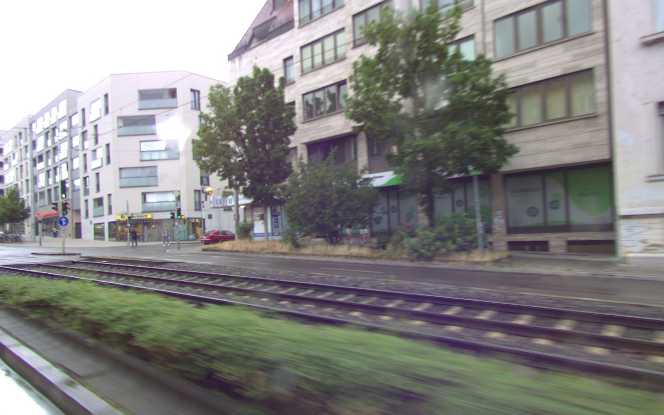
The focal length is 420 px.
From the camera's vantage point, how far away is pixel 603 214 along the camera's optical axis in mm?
17436

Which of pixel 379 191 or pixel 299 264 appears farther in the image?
pixel 379 191

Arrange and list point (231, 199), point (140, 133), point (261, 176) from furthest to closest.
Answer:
1. point (140, 133)
2. point (231, 199)
3. point (261, 176)

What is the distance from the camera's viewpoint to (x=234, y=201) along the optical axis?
2875 centimetres

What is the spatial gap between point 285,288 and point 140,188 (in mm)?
41937

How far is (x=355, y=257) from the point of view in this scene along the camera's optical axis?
61.6 ft

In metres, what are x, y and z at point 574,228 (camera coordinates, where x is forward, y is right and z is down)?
(18.08, 10.48, 0.88)

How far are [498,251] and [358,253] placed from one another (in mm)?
5910

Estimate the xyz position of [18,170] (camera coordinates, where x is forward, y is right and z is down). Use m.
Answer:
(76.17, -57.06, -6.52)

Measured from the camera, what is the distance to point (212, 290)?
11071 millimetres

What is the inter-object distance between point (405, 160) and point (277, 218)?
51.4 feet

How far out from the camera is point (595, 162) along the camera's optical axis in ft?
57.8

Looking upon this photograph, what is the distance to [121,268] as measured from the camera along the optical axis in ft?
57.2

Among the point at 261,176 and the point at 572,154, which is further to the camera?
the point at 261,176

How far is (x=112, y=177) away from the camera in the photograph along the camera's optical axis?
47.8 m

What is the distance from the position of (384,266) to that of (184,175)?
118 ft

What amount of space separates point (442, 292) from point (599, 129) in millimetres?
11685

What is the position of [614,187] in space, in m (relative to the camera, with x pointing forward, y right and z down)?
(17.07, 11.46, -0.80)

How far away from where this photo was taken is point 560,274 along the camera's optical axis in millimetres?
13138

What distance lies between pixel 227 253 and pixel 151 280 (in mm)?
11733

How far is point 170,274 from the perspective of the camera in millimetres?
14780

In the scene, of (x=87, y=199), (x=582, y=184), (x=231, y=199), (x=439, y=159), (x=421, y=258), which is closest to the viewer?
(x=439, y=159)

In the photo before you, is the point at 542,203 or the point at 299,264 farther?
the point at 542,203
